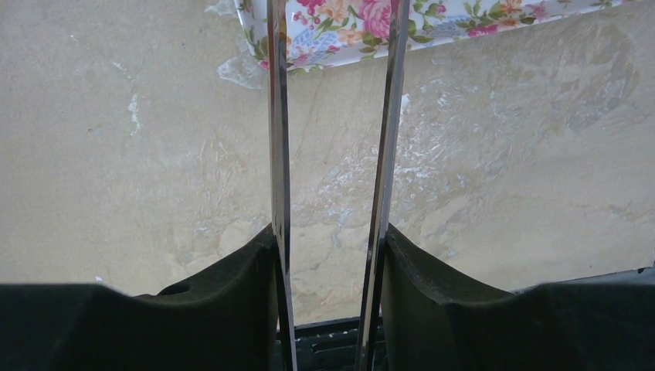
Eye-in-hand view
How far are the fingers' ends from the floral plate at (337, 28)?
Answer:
13.5 cm, roughly.
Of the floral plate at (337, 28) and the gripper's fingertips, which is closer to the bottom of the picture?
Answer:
The gripper's fingertips are nearer the bottom of the picture than the floral plate at (337, 28).
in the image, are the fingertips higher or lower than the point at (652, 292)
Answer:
The fingertips are higher in the image.
